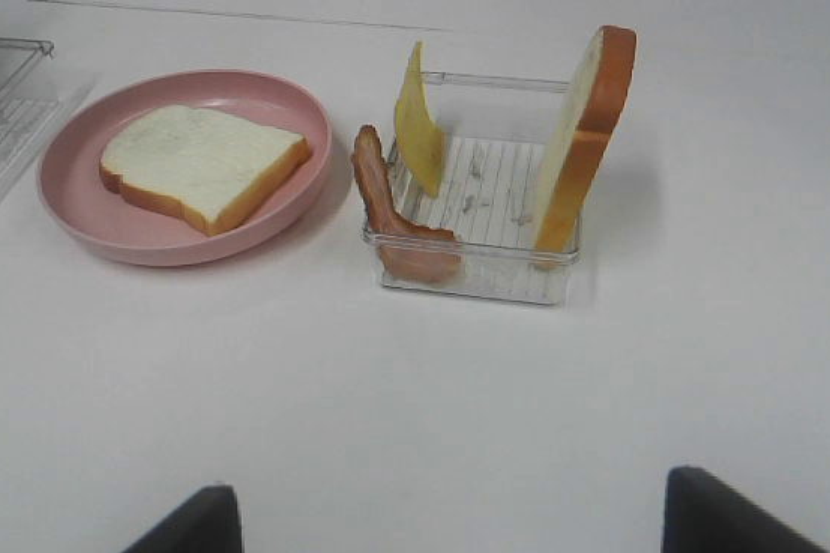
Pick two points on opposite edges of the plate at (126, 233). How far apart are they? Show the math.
Actual size ≈ 20.0 cm
Edge pixels: (39, 168), (327, 168)
Size in the image = 327 - 39 = 288 px
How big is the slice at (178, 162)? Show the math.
Actual size ≈ 12.6 cm
Edge pixels: (108, 143), (273, 189)
Size in the image = √((273 - 108)² + (189 - 143)²) = 171 px
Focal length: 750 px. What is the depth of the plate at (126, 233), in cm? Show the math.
Distance = focal length × actual size / size in the image = 750 × 20.0 / 288 = 52.1 cm
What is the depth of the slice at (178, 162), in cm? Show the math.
Distance = focal length × actual size / size in the image = 750 × 12.6 / 171 = 55.3 cm
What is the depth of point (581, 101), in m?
0.429
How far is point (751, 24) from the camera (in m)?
0.699
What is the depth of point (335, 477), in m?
0.399
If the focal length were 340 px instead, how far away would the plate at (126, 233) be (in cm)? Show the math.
Distance = focal length × actual size / size in the image = 340 × 20.0 / 288 = 23.6 cm
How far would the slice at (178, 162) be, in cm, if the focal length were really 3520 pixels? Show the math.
Distance = focal length × actual size / size in the image = 3520 × 12.6 / 171 = 259.4 cm
